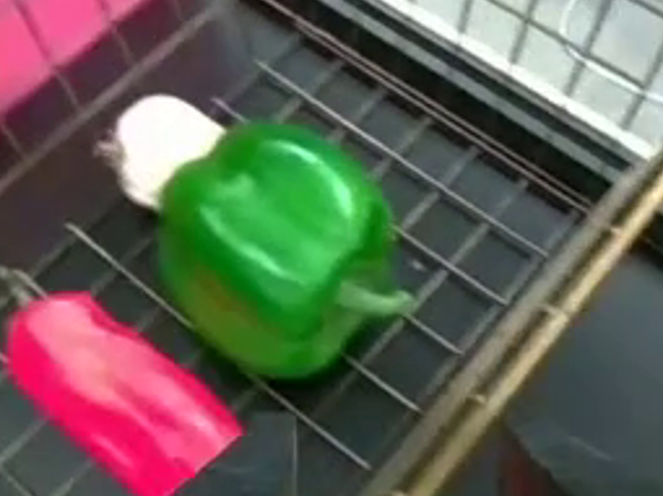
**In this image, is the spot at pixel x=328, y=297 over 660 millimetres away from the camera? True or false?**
false

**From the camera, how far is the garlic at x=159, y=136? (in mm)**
327 millimetres

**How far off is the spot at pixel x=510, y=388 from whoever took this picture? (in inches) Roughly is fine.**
7 inches

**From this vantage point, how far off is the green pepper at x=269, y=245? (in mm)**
266 millimetres

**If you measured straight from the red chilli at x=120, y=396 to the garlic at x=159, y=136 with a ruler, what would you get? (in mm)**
102 millimetres

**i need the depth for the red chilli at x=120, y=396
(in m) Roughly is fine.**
0.28 metres

